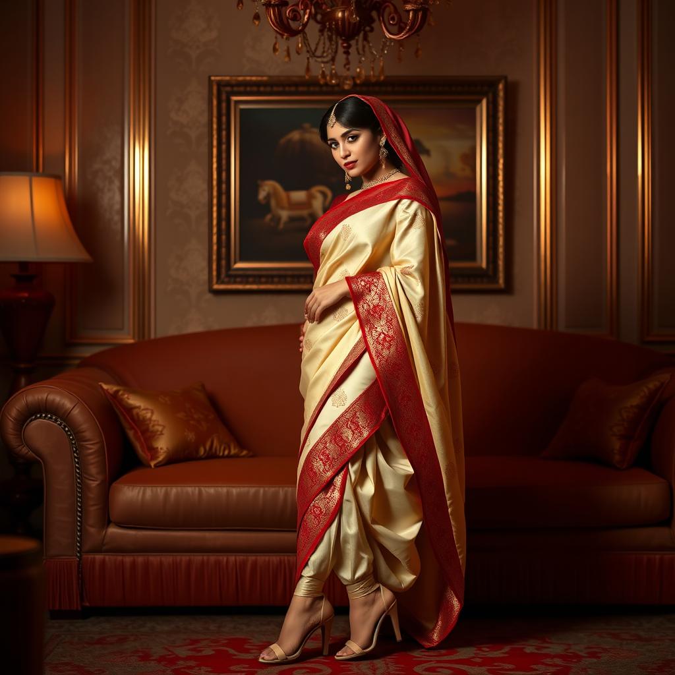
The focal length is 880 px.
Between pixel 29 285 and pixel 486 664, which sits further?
pixel 29 285

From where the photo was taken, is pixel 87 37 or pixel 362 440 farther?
pixel 87 37

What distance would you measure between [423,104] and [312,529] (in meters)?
2.45

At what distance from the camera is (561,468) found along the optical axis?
10.7 feet

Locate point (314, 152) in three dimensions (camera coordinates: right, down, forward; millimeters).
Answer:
(-109, -884, 4215)

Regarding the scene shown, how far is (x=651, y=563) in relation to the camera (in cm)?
304

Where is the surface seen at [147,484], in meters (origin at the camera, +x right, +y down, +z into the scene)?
(-0.65, 0.50, 3.03)

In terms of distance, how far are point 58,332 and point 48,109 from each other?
107 centimetres

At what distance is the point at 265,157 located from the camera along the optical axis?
13.9ft

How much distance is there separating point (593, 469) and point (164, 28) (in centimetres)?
282

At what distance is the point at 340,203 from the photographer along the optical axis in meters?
2.78

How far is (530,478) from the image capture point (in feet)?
10.2

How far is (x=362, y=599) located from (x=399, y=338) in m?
0.75

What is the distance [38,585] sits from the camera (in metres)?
1.25

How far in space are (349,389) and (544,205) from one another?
6.93ft

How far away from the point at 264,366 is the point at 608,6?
7.77ft

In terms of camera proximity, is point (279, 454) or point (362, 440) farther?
point (279, 454)

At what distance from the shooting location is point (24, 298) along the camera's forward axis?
12.6ft

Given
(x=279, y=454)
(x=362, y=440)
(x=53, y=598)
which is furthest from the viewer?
(x=279, y=454)

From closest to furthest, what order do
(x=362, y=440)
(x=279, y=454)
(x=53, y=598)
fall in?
1. (x=362, y=440)
2. (x=53, y=598)
3. (x=279, y=454)

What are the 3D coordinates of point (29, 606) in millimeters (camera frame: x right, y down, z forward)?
(-426, 371, 1218)

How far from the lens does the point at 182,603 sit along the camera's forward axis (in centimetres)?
303

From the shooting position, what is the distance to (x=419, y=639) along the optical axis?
2650mm
